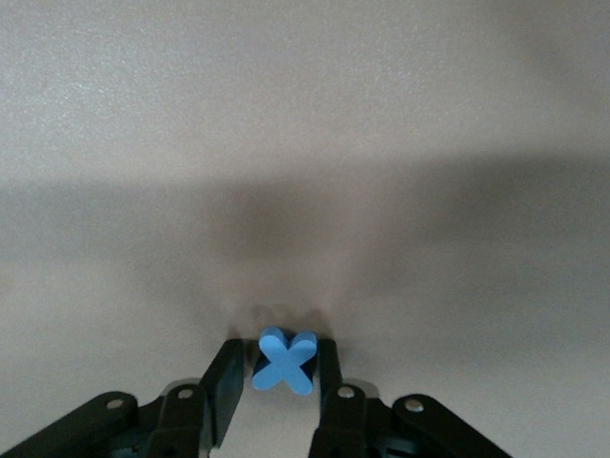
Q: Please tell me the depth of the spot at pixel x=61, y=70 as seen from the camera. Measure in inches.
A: About 5.1 inches.
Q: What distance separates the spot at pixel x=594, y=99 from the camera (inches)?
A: About 5.3 inches.
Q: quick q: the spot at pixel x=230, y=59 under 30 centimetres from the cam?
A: Yes.
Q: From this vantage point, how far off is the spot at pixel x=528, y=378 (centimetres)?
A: About 15.9 centimetres.
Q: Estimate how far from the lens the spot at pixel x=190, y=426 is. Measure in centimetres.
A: About 9.4 centimetres.
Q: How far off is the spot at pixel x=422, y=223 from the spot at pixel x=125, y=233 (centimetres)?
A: About 10.9 centimetres.
